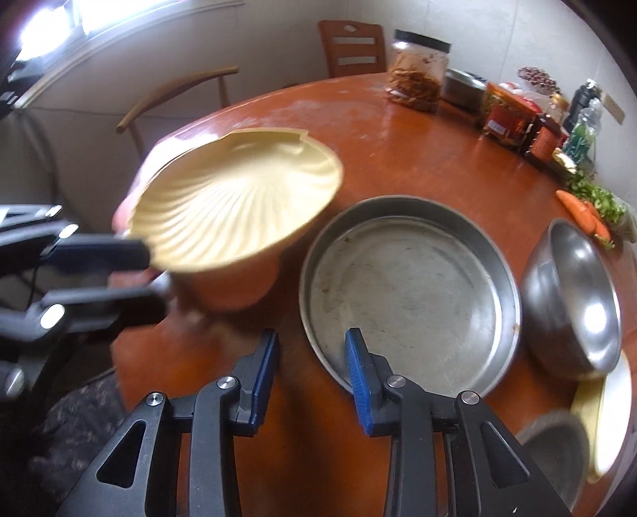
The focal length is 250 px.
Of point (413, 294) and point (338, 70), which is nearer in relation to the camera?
point (413, 294)

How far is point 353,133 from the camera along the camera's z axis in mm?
251

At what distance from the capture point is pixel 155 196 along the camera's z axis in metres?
0.164

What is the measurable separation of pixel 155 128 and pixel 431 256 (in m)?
1.013

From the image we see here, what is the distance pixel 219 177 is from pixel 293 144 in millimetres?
66

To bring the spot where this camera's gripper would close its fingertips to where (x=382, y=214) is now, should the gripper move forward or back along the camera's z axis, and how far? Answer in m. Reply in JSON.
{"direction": "forward", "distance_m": 0.032}

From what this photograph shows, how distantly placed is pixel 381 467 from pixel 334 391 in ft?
0.171

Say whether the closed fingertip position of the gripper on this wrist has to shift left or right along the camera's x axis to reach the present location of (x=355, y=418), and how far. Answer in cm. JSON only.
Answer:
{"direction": "right", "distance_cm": 2.1}

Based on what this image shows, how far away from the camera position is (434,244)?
156 millimetres

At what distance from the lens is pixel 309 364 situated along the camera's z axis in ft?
0.415

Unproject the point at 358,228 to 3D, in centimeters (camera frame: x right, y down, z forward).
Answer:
(2.9, -2.9, 16.0)

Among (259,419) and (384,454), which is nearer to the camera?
(259,419)

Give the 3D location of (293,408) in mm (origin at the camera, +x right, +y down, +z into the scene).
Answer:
(-10, 71, 114)

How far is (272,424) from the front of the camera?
10.9 centimetres

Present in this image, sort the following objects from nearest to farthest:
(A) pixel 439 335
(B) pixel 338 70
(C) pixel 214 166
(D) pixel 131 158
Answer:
1. (A) pixel 439 335
2. (C) pixel 214 166
3. (D) pixel 131 158
4. (B) pixel 338 70

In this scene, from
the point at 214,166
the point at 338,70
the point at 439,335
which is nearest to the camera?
the point at 439,335

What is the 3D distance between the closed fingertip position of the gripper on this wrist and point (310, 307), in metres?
0.018

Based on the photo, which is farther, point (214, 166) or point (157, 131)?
point (157, 131)

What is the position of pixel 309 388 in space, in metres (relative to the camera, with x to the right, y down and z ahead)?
(-0.002, 0.062, 0.120)

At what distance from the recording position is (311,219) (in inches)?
4.62

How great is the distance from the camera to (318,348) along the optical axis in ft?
0.390

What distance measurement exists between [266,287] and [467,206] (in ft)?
0.647

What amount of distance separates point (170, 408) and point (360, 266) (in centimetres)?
12.6

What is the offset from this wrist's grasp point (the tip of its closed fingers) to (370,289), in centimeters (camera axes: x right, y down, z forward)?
(3.2, -2.6, 1.3)

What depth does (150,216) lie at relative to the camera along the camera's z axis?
0.155m

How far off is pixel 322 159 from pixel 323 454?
176mm

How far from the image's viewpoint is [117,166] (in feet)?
2.131
